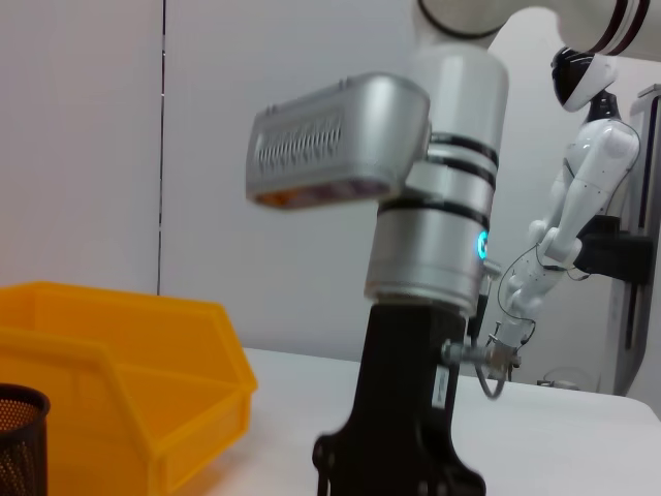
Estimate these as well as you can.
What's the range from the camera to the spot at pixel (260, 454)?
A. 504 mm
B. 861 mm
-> A
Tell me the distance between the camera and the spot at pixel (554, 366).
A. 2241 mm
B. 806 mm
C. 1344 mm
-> A
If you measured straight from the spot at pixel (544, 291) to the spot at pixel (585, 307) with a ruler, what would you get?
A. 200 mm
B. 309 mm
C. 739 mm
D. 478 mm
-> D
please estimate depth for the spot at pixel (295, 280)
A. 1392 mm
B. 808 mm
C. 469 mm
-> B
